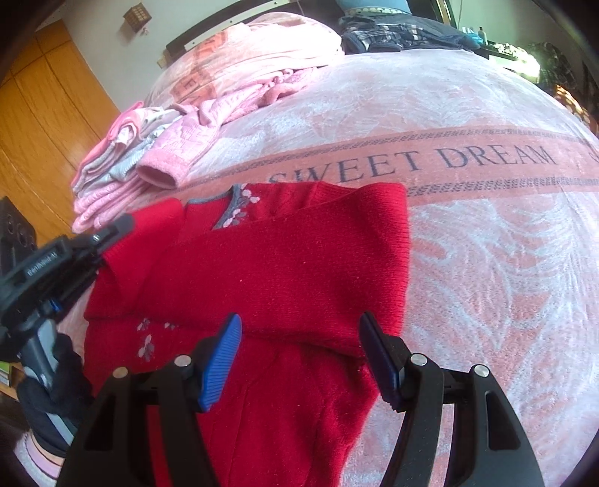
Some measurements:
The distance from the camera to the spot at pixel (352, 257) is 16.9 centimeters.
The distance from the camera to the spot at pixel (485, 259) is 13.8 centimeters.
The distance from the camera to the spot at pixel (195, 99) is 54.0 centimeters.
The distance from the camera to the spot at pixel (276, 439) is 12.0 centimeters.
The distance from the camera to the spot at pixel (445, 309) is 13.4 centimeters.
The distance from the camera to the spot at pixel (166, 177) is 38.1 centimeters.
